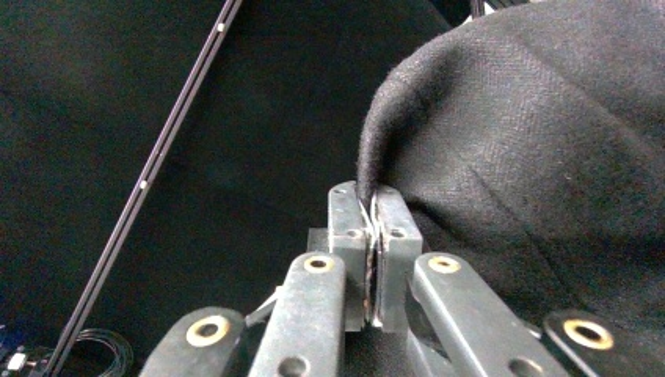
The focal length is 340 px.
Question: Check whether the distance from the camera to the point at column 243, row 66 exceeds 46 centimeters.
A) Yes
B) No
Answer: A

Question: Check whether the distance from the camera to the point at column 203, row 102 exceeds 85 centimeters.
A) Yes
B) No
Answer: A

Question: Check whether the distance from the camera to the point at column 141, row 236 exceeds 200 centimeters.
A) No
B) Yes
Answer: A

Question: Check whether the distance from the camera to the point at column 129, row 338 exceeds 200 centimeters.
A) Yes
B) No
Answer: B

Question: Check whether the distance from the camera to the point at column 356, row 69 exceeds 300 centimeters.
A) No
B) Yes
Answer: A

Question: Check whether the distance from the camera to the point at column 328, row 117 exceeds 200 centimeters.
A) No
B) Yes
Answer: A

